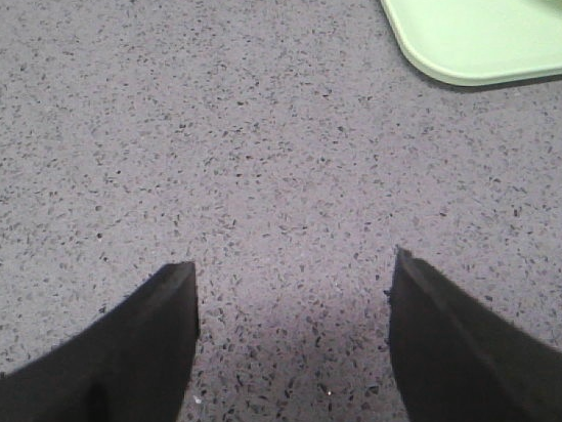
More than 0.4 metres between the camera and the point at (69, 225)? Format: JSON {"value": false}
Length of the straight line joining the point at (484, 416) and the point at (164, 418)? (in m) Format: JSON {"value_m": 0.057}
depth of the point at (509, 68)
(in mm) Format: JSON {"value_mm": 248}
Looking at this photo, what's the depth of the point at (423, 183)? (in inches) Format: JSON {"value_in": 9.1}
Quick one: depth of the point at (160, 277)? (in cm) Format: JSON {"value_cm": 11.0}
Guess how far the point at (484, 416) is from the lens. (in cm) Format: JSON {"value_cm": 7.7}
